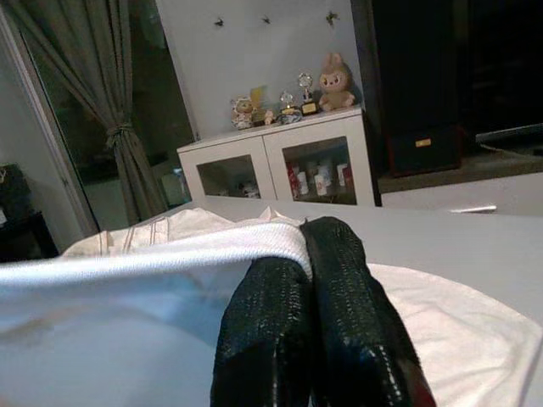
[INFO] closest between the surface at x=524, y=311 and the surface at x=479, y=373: The surface at x=479, y=373.
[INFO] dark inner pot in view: No.
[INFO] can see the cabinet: Yes.
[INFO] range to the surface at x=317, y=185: 55 inches.
